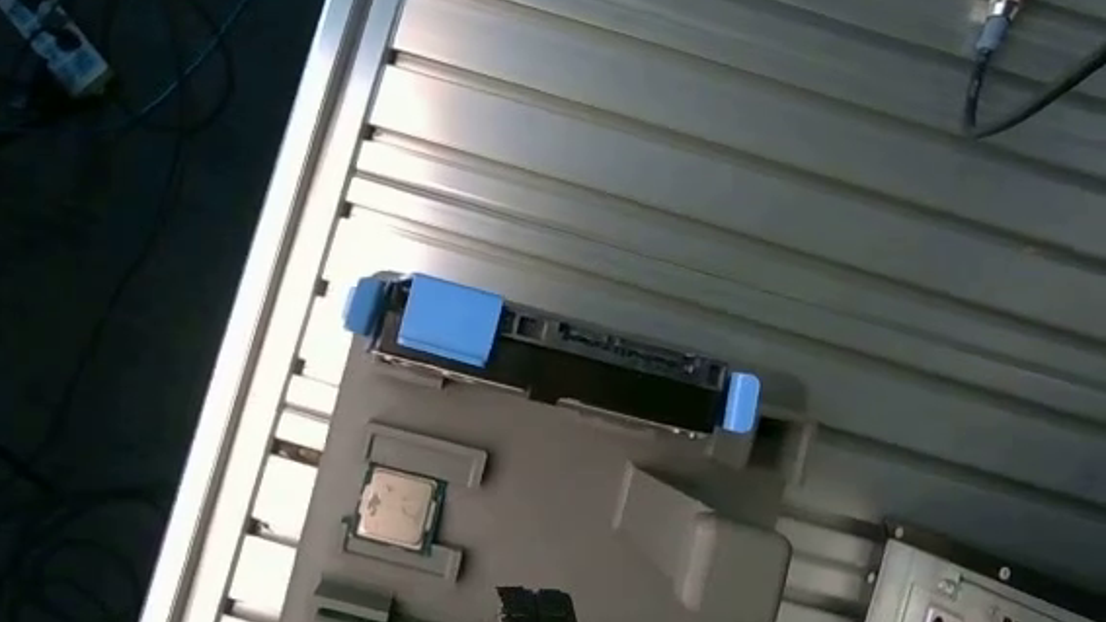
Q1. Jaw opening for the processor chip, in metres? Roughly is fine. Digits only.
A1. 0.03

Q2. Find the depth of the processor chip. Report lengths in metres. Roughly is fine. Digits only.
A2. 0.35

